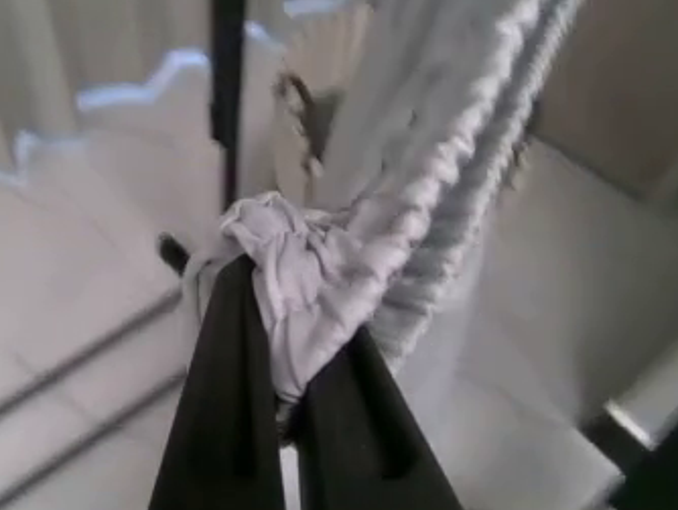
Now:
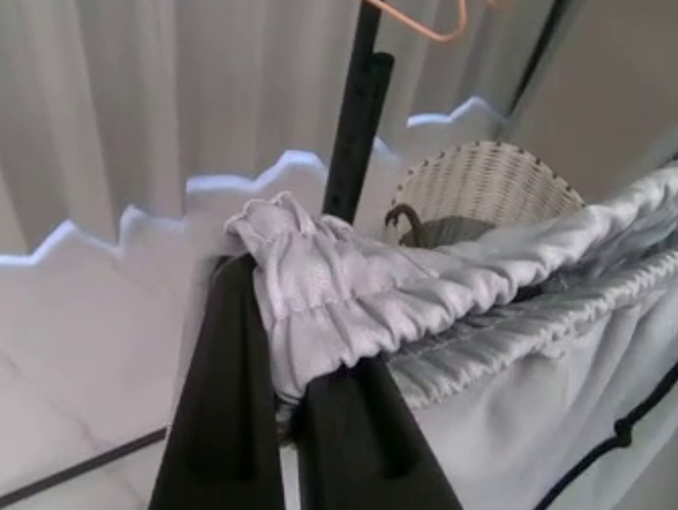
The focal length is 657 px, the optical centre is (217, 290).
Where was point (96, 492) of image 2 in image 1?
[43, 415]
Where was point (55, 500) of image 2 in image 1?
[4, 431]
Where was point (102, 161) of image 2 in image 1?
out of view
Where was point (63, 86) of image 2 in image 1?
out of view
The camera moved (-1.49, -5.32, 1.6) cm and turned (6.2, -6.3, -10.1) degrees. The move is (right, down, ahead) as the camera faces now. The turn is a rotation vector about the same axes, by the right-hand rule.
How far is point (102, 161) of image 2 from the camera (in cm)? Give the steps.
Match in image 1: out of view, so can't triangulate
Depth ≈ 131.5 cm
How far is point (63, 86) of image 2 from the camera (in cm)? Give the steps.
Match in image 1: out of view, so can't triangulate
Depth ≈ 120.3 cm
